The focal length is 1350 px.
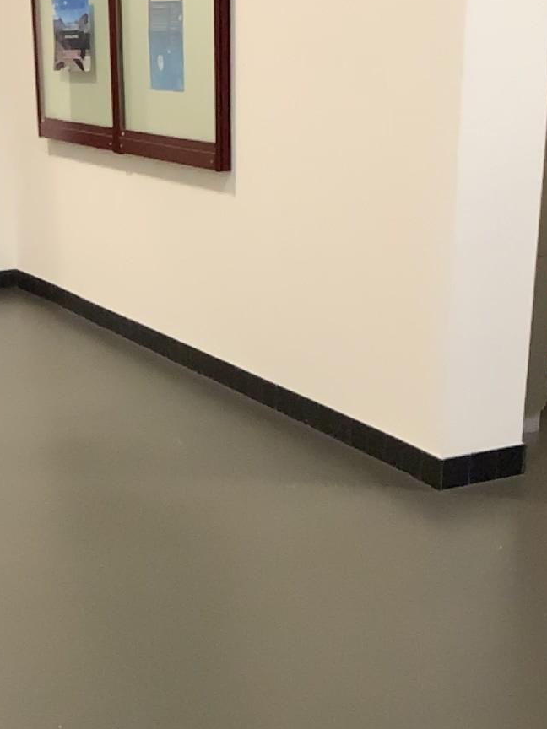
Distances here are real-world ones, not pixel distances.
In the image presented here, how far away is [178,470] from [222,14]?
167 cm

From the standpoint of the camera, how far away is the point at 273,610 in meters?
3.19

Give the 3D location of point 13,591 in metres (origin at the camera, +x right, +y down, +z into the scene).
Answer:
(-0.64, 0.56, 3.27)

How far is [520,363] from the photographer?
161 inches

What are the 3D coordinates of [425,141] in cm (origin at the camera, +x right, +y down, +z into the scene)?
(42, -61, 391)

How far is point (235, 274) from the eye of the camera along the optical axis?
4.97 m

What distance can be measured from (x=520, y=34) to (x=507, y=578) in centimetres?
146

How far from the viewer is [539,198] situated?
4.32 meters

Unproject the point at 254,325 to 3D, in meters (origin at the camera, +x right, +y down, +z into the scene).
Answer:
(-0.07, -0.14, 4.88)

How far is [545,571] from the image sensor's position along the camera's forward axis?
3.42 m

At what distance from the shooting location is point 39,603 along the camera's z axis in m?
3.20

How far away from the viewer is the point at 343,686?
2823 millimetres

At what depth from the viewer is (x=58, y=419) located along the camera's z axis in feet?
15.3

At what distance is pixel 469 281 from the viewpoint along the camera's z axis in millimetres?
3862
